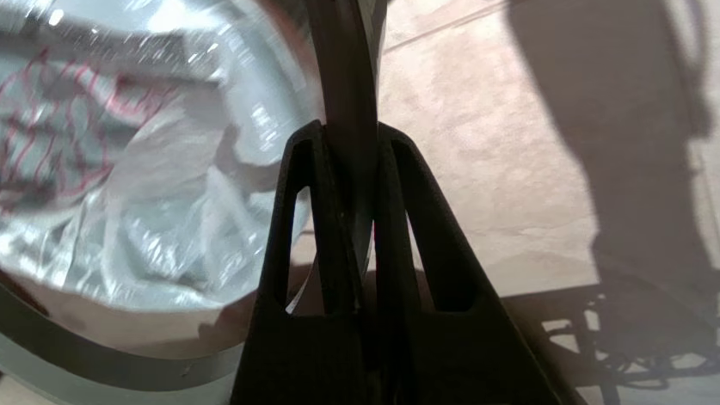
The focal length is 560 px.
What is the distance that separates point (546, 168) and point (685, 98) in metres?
0.138

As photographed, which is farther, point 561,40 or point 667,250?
point 667,250

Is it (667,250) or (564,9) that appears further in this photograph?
(667,250)

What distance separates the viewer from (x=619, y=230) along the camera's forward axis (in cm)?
63.6

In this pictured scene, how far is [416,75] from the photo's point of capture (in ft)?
1.826

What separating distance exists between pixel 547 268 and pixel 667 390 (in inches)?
10.15

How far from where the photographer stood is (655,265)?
25.90 inches

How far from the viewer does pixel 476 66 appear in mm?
543

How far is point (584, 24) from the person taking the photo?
0.506m

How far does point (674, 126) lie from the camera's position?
0.555 metres

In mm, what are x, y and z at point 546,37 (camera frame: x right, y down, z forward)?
(169, -151, 517)

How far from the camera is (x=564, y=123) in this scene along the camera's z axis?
568mm

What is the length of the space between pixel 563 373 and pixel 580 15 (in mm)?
487

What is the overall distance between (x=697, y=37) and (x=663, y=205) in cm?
18.3

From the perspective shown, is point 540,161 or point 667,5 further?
point 540,161

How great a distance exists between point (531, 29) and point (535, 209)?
207 mm

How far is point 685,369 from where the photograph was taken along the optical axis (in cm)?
74.6

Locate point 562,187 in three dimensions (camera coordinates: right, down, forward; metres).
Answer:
(0.212, -0.017, 0.613)

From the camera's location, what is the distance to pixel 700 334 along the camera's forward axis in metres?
0.709

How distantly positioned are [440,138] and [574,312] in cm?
29.3

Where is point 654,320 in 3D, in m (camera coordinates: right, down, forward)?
(0.345, 0.137, 0.705)
